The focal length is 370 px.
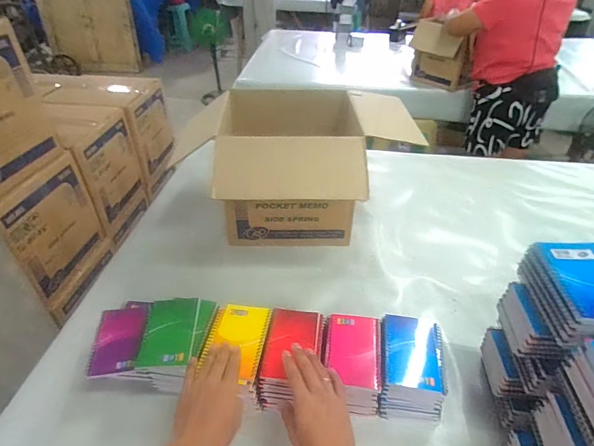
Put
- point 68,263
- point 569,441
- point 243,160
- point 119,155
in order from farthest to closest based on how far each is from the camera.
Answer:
point 119,155, point 68,263, point 243,160, point 569,441

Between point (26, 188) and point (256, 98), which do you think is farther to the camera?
point (256, 98)

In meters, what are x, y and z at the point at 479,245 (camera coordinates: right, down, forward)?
(0.488, 0.060, 1.000)

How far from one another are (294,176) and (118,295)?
19.54 inches

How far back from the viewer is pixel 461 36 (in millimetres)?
1893

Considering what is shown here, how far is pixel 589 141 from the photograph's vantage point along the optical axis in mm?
2051

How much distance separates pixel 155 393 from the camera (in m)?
0.626

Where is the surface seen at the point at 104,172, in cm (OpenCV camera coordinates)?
(-58.6, -15.5, 114.0)

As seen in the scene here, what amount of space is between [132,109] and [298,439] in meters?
1.210

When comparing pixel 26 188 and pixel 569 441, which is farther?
pixel 26 188

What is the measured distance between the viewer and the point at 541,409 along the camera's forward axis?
0.482 metres

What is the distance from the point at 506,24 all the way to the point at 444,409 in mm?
1679

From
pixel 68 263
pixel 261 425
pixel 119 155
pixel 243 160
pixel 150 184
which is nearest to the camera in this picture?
pixel 261 425

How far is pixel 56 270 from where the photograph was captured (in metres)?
0.960

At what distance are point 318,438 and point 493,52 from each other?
1.897 metres

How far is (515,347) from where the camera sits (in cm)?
51.2

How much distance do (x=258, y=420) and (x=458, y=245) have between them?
69.8cm

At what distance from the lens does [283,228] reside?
907mm

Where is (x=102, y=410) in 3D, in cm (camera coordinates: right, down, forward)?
(-31.4, 30.2, 60.1)

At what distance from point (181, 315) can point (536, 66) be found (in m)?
1.855

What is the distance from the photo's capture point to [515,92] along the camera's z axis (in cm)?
177.3

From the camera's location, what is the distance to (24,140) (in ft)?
2.738
